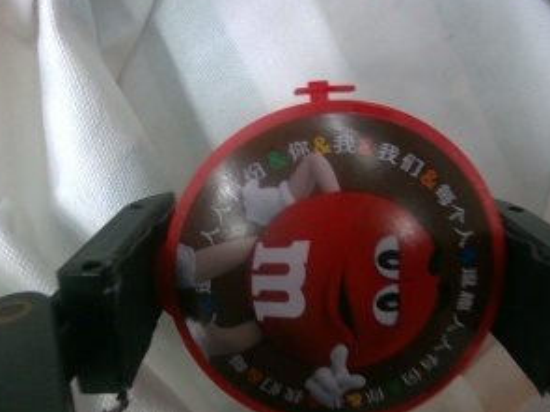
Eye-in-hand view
Give me the depth of the point at (81, 306).
[A] 35 mm [B] 20 mm [C] 62 mm
Answer:
[C]
The point at (347, 17) is it farther from camera than the point at (245, 157)?
[A] No [B] Yes
Answer:
[B]
How far would I have to move to get from the point at (202, 103) to the point at (43, 92) in a straight line?
[A] 32 mm [B] 51 mm
Answer:
[B]
